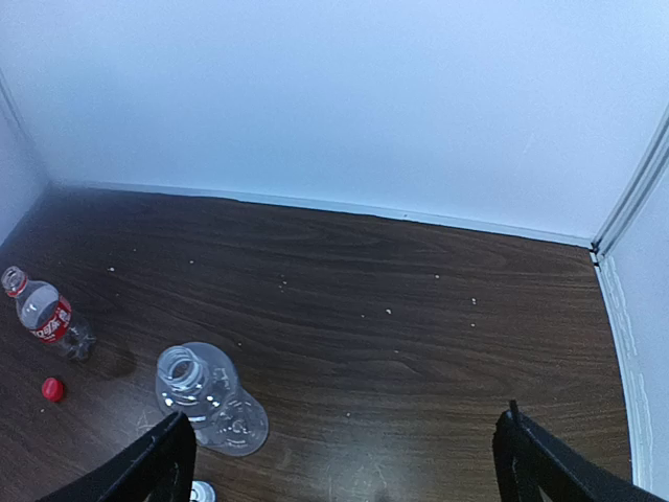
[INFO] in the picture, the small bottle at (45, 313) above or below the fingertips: above
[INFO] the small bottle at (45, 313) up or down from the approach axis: down
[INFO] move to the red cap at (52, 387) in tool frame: left by 0.366 m, then down by 0.204 m, then forward by 0.162 m
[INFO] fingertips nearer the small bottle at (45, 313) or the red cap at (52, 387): the small bottle
